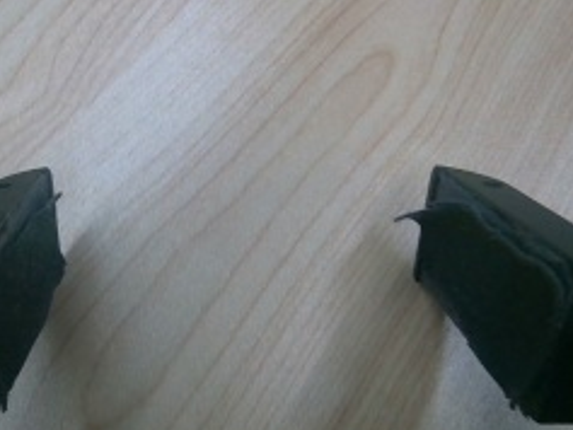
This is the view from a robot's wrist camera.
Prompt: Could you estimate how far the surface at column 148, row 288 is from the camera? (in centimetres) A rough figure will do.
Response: Approximately 10 centimeters

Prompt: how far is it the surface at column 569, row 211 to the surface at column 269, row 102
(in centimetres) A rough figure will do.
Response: Approximately 7 centimeters

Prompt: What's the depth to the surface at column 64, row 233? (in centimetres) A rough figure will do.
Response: Approximately 10 centimeters

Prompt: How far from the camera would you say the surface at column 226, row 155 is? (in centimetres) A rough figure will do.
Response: Approximately 12 centimeters

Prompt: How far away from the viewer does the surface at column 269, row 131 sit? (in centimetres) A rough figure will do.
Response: Approximately 12 centimeters

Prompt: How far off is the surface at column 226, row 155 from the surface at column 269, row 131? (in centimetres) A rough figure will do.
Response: Approximately 1 centimeter

